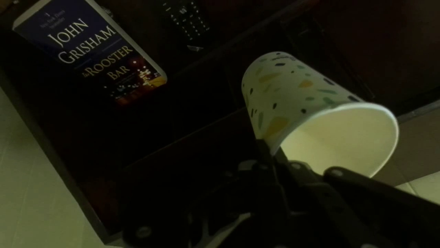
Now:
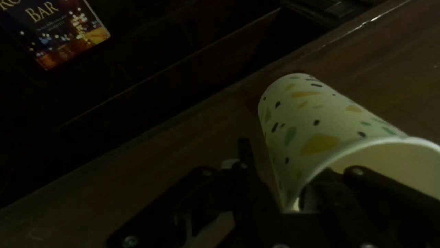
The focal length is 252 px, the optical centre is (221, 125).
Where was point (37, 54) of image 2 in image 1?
[116, 97]
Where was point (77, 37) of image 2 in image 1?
[143, 84]
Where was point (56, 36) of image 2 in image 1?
[128, 86]
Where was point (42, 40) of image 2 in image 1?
[119, 89]
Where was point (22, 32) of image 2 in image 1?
[105, 86]
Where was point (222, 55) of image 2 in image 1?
hidden
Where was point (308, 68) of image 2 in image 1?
hidden
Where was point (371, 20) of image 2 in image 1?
hidden
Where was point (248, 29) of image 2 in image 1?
hidden
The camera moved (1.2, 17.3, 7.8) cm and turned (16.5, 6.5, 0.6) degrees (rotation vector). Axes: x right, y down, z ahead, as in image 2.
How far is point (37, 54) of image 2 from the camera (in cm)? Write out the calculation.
Match in image 1: (116, 97)
Lens distortion: small
Corrected for the turn = (116, 97) rotated by (-16.5, -6.5, -0.6) degrees = (79, 172)
Shift in y = 172 - 54 = 118 px
Pixels from centre = 172 - 125 = 47 px
Depth = (focal length * move down - pixels from centre * move ahead) / shift = (252 * 17.3 - 47 * 7.8) / 118 = (4359.6 - 366.6) / 118 = 3993 / 118 = 33.8 cm
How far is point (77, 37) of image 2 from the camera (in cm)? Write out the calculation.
Match in image 1: (143, 84)
Lens distortion: small
Corrected for the turn = (143, 84) rotated by (-16.5, -6.5, -0.6) degrees = (111, 158)
Shift in y = 158 - 37 = 121 px
Pixels from centre = 158 - 125 = 33 px
Depth = (focal length * move down - pixels from centre * move ahead) / shift = (252 * 17.3 - 33 * 7.8) / 121 = (4359.6 - 257.4) / 121 = 4102.2 / 121 = 33.9 cm
